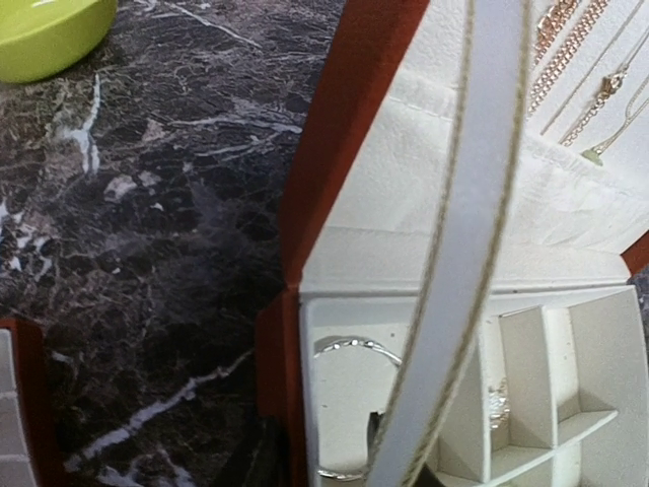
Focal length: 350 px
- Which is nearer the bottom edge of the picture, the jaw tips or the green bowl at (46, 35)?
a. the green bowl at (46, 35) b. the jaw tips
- b
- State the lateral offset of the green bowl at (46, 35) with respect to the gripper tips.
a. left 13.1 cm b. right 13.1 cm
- a
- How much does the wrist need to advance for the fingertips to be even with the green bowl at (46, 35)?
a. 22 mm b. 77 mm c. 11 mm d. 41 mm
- b
